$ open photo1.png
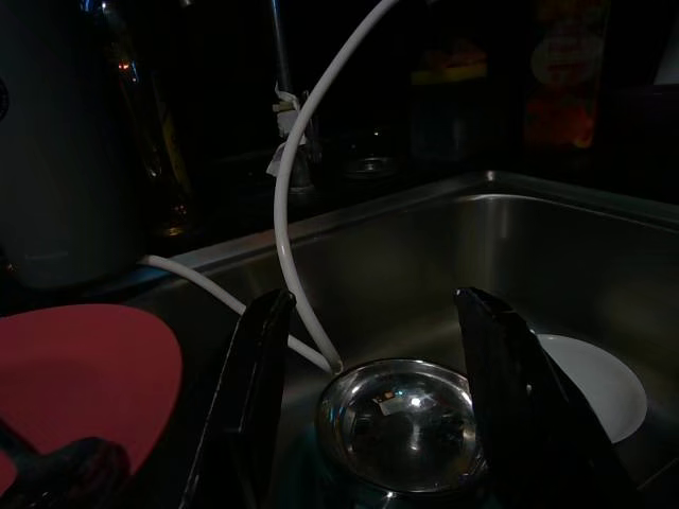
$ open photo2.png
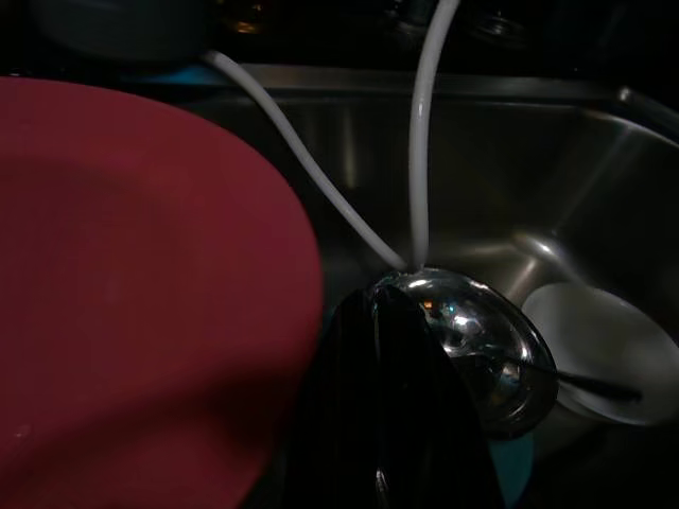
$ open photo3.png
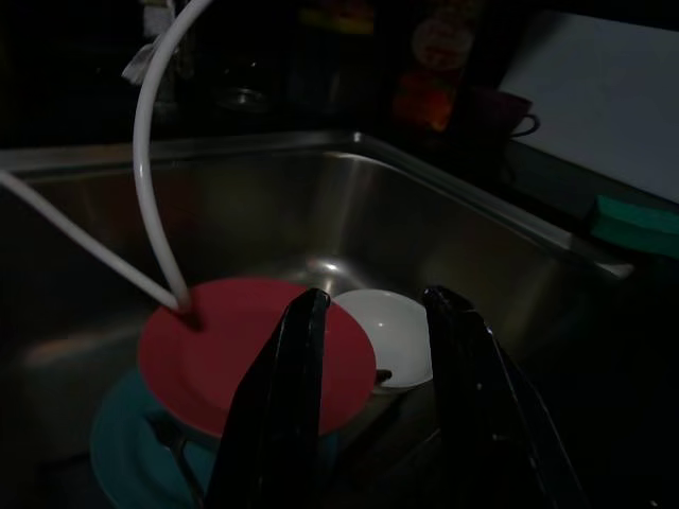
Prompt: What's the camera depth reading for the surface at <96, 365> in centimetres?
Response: 39.4 centimeters.

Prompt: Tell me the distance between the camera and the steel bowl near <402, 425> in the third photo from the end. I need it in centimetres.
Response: 39.2 centimeters.

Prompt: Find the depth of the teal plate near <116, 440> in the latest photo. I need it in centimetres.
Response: 33.9 centimeters.

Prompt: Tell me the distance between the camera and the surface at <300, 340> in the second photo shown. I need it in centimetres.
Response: 10.5 centimeters.

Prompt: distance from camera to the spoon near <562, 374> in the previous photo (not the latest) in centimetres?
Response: 37.1 centimeters.

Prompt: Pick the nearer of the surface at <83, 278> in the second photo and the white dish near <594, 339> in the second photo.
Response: The surface at <83, 278> in the second photo.

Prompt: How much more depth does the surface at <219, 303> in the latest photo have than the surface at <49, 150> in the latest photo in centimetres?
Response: 7.9 centimeters.

